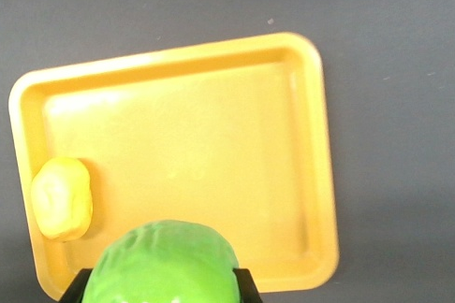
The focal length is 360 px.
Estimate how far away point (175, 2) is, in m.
0.389
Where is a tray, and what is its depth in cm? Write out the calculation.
Pixel: (207, 134)
Edges: (22, 188), (329, 157)
Span in the image = sqrt((329 - 22)^2 + (188 - 157)^2) = 309 px
Actual span ≈ 32.6 cm
Distance = focal length * actual span / span in the image = 360 * 32.6 / 309 = 38.0 cm
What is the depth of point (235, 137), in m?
0.394
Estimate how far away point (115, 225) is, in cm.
41.9
